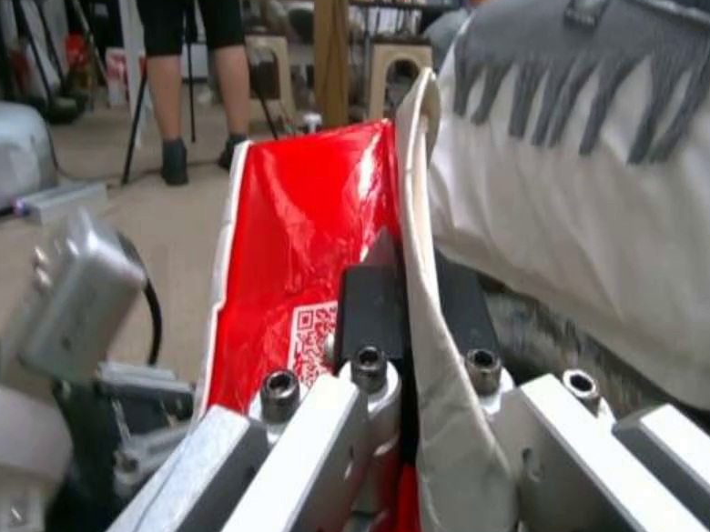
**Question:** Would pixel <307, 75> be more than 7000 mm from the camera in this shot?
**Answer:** No

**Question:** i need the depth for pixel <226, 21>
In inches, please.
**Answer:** 66.3 in

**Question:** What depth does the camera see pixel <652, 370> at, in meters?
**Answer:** 0.473 m

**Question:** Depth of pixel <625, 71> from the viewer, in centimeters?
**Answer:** 46.3 cm

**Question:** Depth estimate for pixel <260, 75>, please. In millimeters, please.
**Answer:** 2490 mm

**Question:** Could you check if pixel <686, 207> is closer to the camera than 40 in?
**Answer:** Yes

